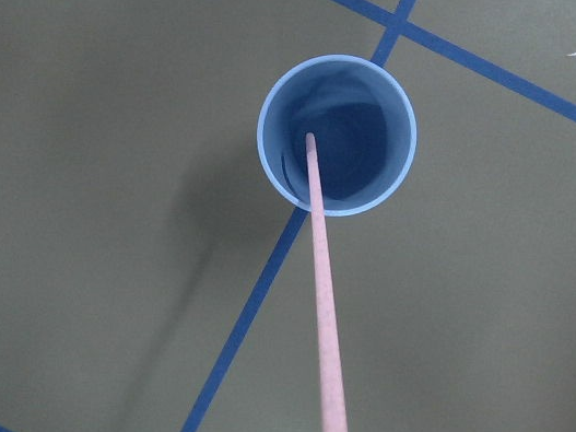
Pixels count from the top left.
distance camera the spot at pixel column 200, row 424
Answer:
Approximately 379 millimeters.
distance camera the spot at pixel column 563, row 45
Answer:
Approximately 339 millimeters.
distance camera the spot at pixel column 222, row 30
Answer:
Approximately 348 millimeters.
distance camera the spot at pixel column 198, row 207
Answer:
Approximately 362 millimeters.
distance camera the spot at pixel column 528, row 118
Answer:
Approximately 345 millimeters.
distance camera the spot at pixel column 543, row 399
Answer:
Approximately 365 millimeters.
